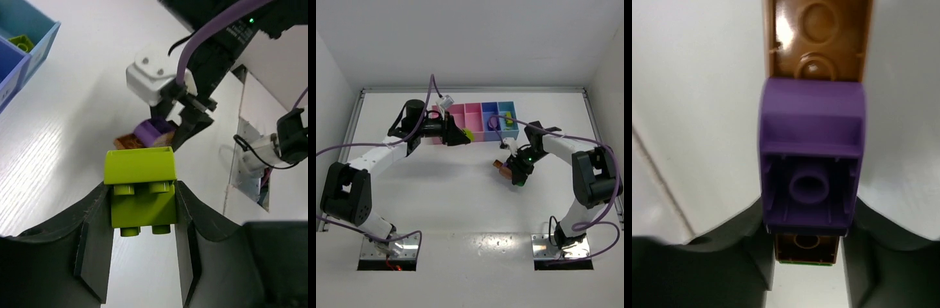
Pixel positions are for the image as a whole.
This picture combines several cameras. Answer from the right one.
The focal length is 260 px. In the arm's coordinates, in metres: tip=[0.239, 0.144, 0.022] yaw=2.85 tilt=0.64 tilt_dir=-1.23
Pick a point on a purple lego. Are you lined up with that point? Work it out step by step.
Purple lego: at (811, 145)
Going straight down, the gripper lands at: (830, 167)
Gap right in the image ≈ 0.026 m (measured in the arm's xy plane; from this camera angle, the point appears left of the landing spot)
Gap up in the image ≈ 0.048 m
Image right, in the arm's axes = (cos(yaw), sin(yaw)) = (cos(2.85), sin(2.85)) = (-0.958, 0.287)
Image up, in the arm's axes = (-sin(yaw), cos(yaw)) = (-0.287, -0.958)
Move = gap right * image right + gap up * image up = 0.026 * (-0.958, 0.287) + 0.048 * (-0.287, -0.958) = (-0.039, -0.039) m
New position = tip + move = (0.239, 0.144) + (-0.039, -0.039) = (0.200, 0.105) m
Distance to move = sqrt((-0.039)^2 + (-0.039)^2) = 0.055 m
Lined up (within 0.02 m)? 0.055 >= 0.02, so no
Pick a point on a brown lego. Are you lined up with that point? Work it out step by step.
Brown lego: at (818, 27)
Going straight down, the gripper lands at: (830, 167)
Gap right in the image ≈ 0.024 m (measured in the arm's xy plane; from this camera angle, the point appears left of the landing spot)
Gap up in the image ≈ 0.080 m
Image right, in the arm's axes = (cos(yaw), sin(yaw)) = (cos(2.85), sin(2.85)) = (-0.958, 0.287)
Image up, in the arm's axes = (-sin(yaw), cos(yaw)) = (-0.287, -0.958)
Move = gap right * image right + gap up * image up = 0.024 * (-0.958, 0.287) + 0.080 * (-0.287, -0.958) = (-0.046, -0.070) m
New position = tip + move = (0.239, 0.144) + (-0.046, -0.070) = (0.193, 0.074) m
Distance to move = sqrt((-0.046)^2 + (-0.070)^2) = 0.084 m
Lined up (within 0.02 m)? 0.084 >= 0.02, so no
